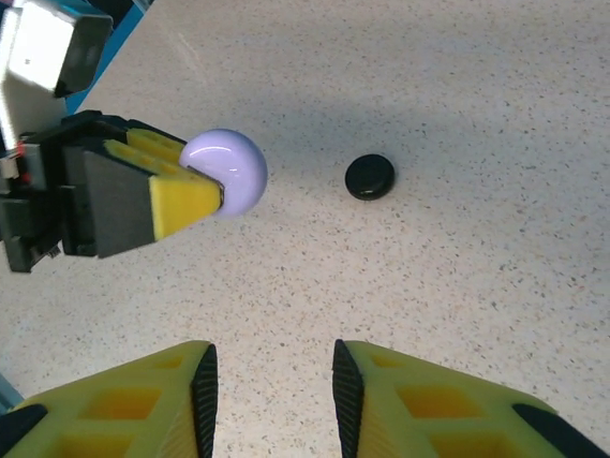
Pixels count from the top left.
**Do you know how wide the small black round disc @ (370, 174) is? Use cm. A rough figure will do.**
5 cm

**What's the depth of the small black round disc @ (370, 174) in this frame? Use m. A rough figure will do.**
0.41 m

